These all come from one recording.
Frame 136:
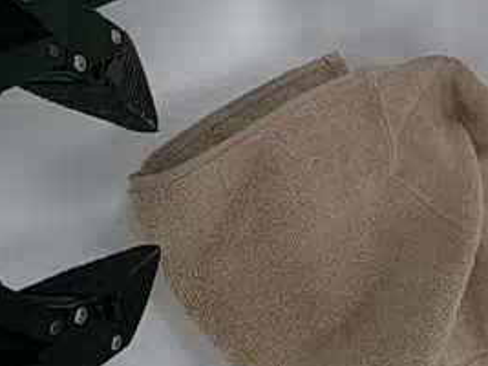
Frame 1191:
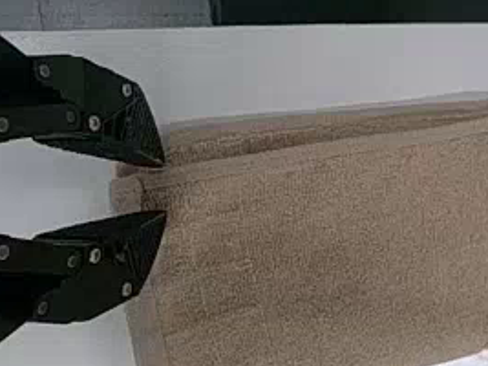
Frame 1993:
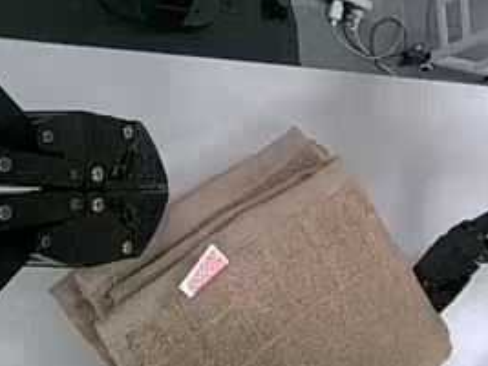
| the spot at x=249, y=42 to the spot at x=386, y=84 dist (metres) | 0.52 |
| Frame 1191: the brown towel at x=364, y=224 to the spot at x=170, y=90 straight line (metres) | 0.13 |
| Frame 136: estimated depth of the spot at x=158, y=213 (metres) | 0.22 |
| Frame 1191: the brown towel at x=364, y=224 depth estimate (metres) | 0.23 |
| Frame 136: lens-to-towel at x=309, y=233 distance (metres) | 0.24 |
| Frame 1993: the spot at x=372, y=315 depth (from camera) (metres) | 0.24 |
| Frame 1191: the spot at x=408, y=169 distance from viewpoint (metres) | 0.23 |
